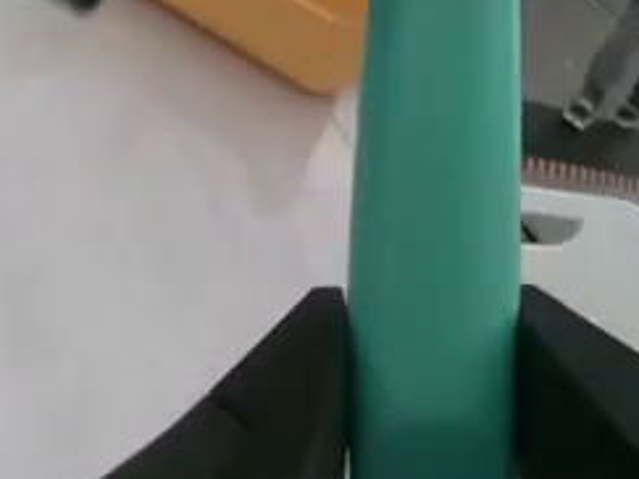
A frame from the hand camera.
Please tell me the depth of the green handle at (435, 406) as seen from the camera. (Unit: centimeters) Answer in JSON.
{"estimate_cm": 9.1}

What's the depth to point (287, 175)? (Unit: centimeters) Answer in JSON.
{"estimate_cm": 42.7}

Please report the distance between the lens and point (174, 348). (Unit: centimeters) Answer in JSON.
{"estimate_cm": 30.6}

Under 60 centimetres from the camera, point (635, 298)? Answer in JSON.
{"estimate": true}

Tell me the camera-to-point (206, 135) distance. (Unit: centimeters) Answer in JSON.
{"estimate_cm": 41.5}

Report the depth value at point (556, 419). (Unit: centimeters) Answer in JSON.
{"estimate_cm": 8.2}

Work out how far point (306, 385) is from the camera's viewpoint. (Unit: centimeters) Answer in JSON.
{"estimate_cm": 7.8}

